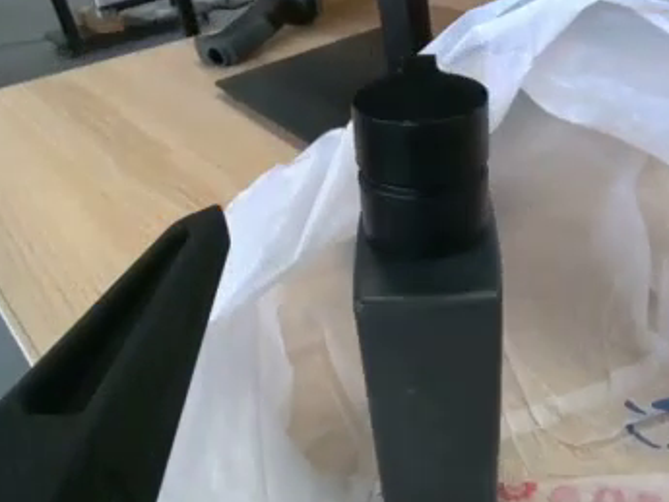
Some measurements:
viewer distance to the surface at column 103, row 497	7.8 cm
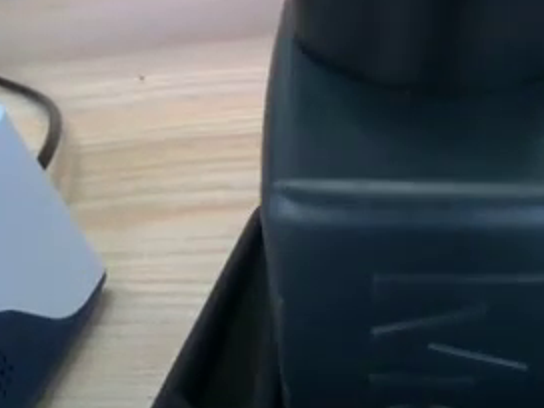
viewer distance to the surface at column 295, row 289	6.0 cm
